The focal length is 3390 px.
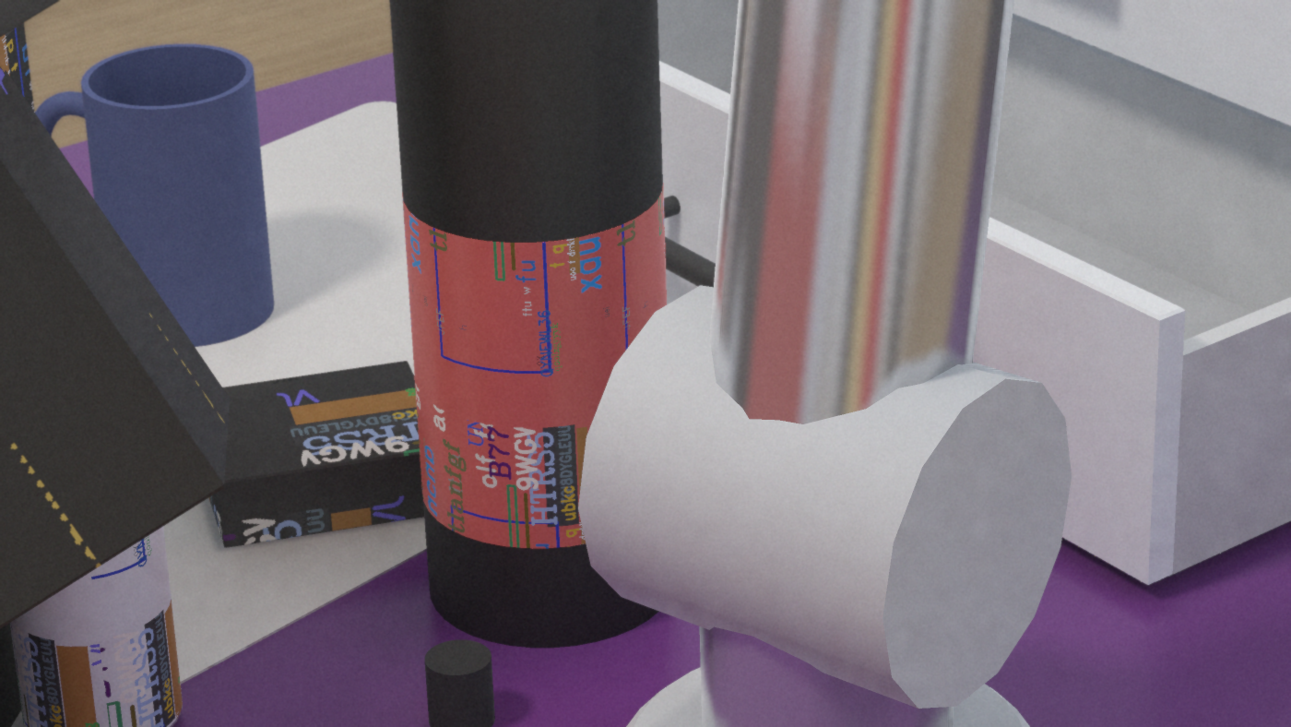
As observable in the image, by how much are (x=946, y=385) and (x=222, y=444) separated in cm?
33.3

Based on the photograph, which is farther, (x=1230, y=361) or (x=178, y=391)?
(x=1230, y=361)

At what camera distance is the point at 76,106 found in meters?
1.39

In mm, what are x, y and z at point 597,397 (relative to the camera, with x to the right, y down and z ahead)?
(-16, 11, 1137)

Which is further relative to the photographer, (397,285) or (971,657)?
(397,285)

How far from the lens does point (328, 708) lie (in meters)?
1.15

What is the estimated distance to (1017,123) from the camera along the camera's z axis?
1.46 metres

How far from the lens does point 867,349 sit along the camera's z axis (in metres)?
0.96

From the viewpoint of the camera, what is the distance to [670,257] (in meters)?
1.31

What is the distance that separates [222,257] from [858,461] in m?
0.49

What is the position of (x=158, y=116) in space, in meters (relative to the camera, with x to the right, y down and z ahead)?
(-0.193, -0.098, 1.342)

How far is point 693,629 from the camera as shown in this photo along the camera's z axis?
46.61 inches

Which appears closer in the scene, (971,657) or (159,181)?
(971,657)

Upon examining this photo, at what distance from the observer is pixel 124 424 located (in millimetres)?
650

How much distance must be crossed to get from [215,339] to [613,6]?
36.7 cm

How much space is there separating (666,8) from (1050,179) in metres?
0.20

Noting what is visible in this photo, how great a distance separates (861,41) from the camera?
0.93 metres
